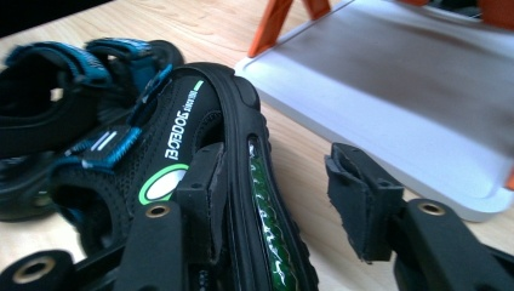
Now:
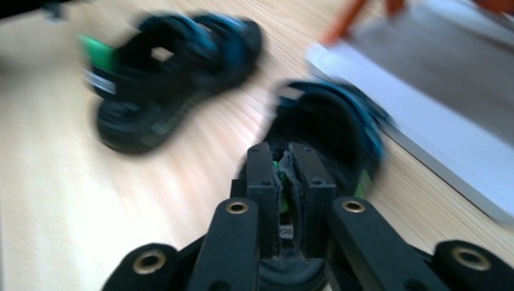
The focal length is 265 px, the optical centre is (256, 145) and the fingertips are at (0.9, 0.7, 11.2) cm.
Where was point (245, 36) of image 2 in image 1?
[149, 56]
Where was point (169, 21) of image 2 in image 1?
[41, 50]
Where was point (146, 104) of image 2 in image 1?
[33, 154]
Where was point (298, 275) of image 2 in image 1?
out of view
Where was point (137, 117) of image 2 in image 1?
[20, 171]
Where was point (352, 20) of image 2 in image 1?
[279, 28]
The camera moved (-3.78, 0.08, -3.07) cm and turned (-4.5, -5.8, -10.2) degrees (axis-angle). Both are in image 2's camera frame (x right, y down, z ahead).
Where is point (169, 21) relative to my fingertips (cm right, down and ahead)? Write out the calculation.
Same point in image 1: (41, 50)
Lens distortion: small
Without the rotation = (41, 50) rotated by (4.5, 5.8, 10.2) degrees = (96, 0)
Shift in x = 96 - 169 = -73 px
Pixels from centre = 96 - 256 = -160 px
Depth = (focal length * move right - pixels from centre * move ahead) / shift = (265 * (-3.78) - (-160) * (-3.07)) / (-73) = (-1001.7 - 491.2) / (-73) = -1492.9 / (-73) = 20.5 cm
Right of the camera ~ -6.8 cm
Down from the camera ~ -9.7 cm
From the fingertips = (right, down, depth) - fingertips = (-6.8, -9.7, 20.5) - (0.9, 0.7, 11.2) = (-7.7, -10.4, 9.3) cm
Would closing now pinch that exact spot? no
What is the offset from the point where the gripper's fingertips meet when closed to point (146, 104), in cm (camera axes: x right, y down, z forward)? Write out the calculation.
Same point in image 1: (33, 154)
Lens distortion: small
Without the rotation = (33, 154) rotated by (4.5, 5.8, 10.2) degrees = (78, 99)
Shift in x = 78 - 146 = -68 px
Pixels from centre = 78 - 256 = -178 px
Depth = (focal length * move right - pixels from centre * move ahead) / shift = (265 * (-3.78) - (-178) * (-3.07)) / (-68) = (-1001.7 - 546.46) / (-68) = -1548.16 / (-68) = 22.8 cm
Right of the camera = (x - centre x) * depth / focal length = (146 - 256) * 22.8 / 265 = -9.5 cm
Down from the camera = (y - centre y) * depth / focal length = (104 - 145) * 22.8 / 265 = -3.5 cm
From the fingertips = (right, down, depth) - fingertips = (-9.5, -3.5, 22.8) - (0.9, 0.7, 11.2) = (-10.4, -4.2, 11.6) cm
Would closing now pinch that exact spot? no
